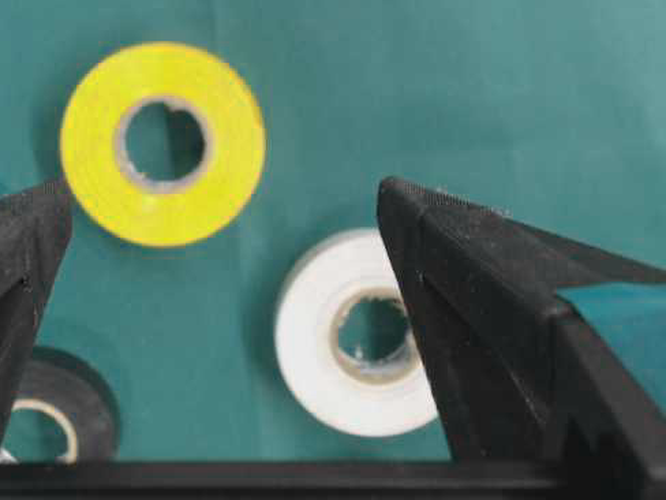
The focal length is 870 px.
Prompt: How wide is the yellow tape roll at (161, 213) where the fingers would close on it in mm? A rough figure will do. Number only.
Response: 75

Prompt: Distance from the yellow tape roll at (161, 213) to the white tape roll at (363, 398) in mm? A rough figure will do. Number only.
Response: 104

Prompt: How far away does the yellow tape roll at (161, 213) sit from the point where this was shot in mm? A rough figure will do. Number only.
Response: 321

